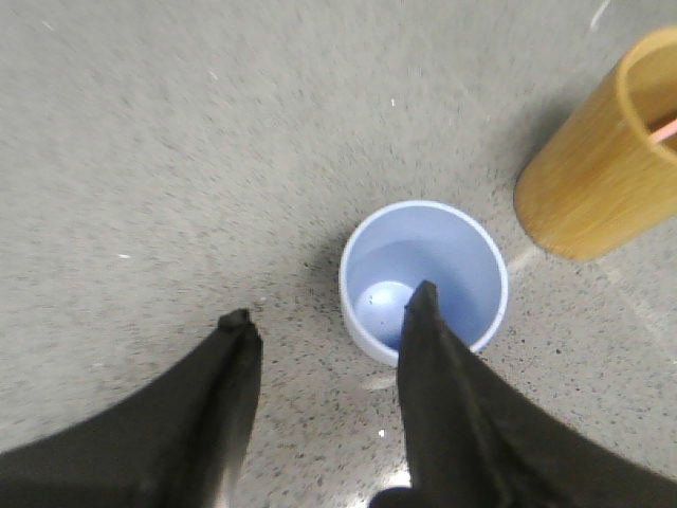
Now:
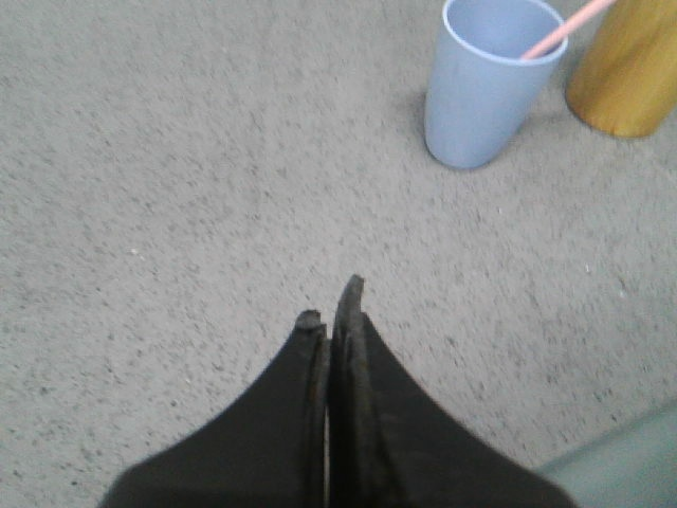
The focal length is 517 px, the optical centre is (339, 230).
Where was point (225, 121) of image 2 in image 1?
[102, 341]
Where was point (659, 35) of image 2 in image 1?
[629, 204]
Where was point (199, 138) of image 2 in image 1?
[73, 379]
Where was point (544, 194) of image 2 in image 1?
hidden
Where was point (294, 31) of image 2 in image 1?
[169, 157]
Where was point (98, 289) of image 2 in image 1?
out of view
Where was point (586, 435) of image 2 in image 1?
out of view
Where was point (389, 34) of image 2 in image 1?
[293, 136]
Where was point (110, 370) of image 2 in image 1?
out of view
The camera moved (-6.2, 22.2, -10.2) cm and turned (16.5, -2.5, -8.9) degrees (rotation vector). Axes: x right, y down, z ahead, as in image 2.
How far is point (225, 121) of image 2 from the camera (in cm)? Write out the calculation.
Match in image 1: (102, 341)
Lens distortion: small
Without the rotation = (102, 341) rotated by (-16.5, 2.5, 8.9) degrees = (79, 465)
Disparity in y = 465 - 121 = 344 px
Pixels from centre = 465 - 230 = 235 px
Depth = (focal length × move down - pixels from centre × move ahead) / disparity = (517 × 22.2 - 235 × (-10.2)) / 344 = (11477.4 - (-2397)) / 344 = 13874.4 / 344 = 40.3 cm
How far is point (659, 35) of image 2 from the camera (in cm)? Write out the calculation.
Match in image 1: (629, 204)
Lens distortion: small
Without the rotation = (629, 204) rotated by (-16.5, 2.5, 8.9) degrees = (661, 407)
Disparity in y = 407 - 35 = 372 px
Pixels from centre = 407 - 230 = 177 px
Depth = (focal length × move down - pixels from centre × move ahead) / disparity = (517 × 22.2 - 177 × (-10.2)) / 372 = (11477.4 - (-1805.4)) / 372 = 13282.8 / 372 = 35.7 cm
